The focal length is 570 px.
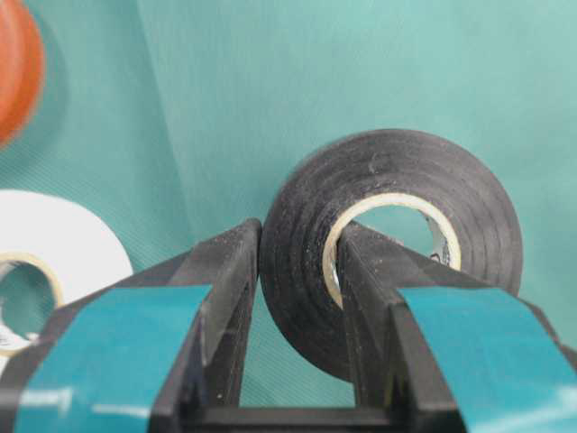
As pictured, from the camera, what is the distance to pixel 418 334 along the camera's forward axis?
0.08 metres

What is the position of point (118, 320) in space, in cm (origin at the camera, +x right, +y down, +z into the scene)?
(-2.3, 1.5, 8.1)

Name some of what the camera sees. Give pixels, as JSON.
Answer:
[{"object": "black tape roll", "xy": [302, 225]}]

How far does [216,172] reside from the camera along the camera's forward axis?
8.56 inches

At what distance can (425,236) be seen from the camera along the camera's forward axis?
215mm

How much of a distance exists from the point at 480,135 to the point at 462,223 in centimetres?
9.2

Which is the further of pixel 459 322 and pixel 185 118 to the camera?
pixel 185 118

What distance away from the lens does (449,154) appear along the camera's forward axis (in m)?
0.14

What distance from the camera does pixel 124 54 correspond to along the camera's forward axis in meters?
0.22

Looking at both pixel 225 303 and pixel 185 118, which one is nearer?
pixel 225 303

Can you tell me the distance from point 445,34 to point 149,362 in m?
0.18

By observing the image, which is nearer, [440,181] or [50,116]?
[440,181]

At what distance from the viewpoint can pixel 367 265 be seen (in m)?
0.11

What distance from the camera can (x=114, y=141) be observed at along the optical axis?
0.22 m

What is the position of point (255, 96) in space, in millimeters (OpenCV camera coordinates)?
(-9, -44, 217)

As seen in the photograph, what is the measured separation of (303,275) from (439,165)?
42 mm

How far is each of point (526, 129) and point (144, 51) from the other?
0.484 ft

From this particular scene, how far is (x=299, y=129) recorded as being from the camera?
0.22 m
